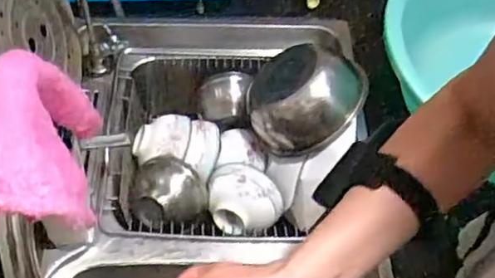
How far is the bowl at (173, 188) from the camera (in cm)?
79.0
